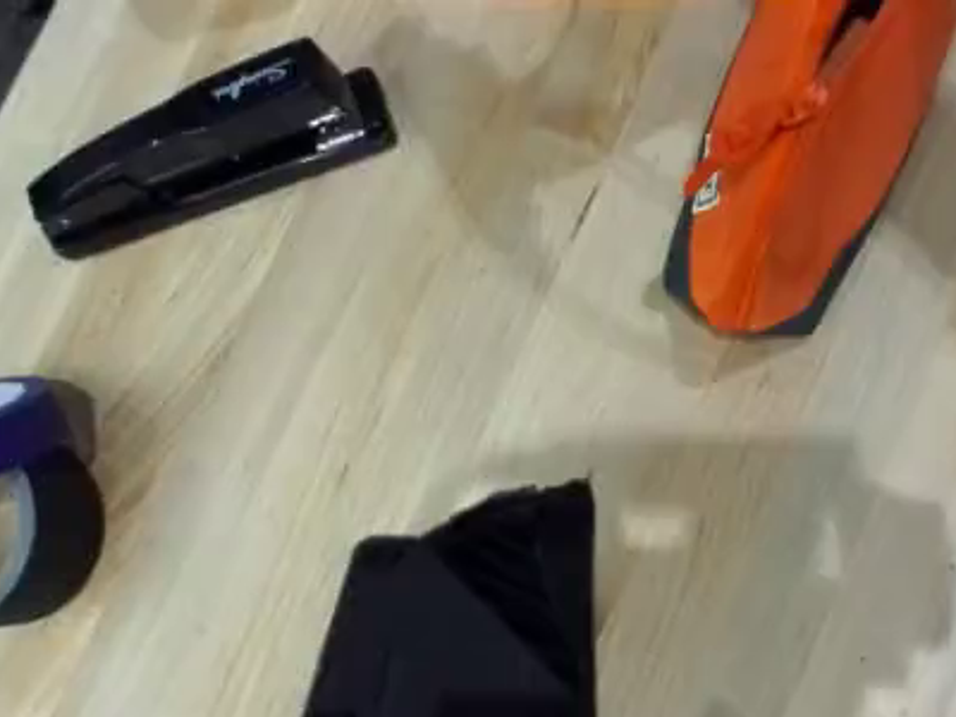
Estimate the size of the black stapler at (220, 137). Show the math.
Actual size ≈ 17.5 cm
Endpoints: (31, 205), (376, 83)
Size in the image = √((376 − 31)² + (205 − 83)²) = 366 px
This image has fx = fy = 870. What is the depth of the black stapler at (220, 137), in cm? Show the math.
Depth = focal length × actual size ÷ size in the image = 870 × 17.5 ÷ 366 = 41.6 cm
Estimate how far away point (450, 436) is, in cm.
42.4
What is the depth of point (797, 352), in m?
0.41
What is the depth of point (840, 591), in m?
0.40
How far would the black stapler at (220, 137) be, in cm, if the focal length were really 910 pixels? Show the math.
Depth = focal length × actual size ÷ size in the image = 910 × 17.5 ÷ 366 = 43.5 cm
